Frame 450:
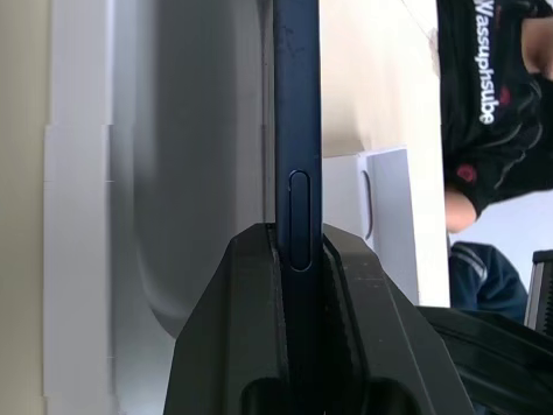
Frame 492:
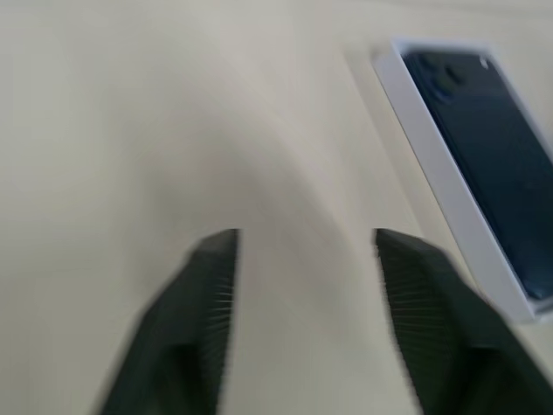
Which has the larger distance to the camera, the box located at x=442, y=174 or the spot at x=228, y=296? box located at x=442, y=174
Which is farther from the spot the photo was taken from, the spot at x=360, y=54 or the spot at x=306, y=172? spot at x=360, y=54
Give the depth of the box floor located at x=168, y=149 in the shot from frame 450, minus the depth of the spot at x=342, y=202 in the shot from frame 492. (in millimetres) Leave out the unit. -51
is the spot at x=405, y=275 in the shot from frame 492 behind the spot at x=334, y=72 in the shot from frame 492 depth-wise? no
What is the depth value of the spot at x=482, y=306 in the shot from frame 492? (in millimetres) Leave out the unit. 64
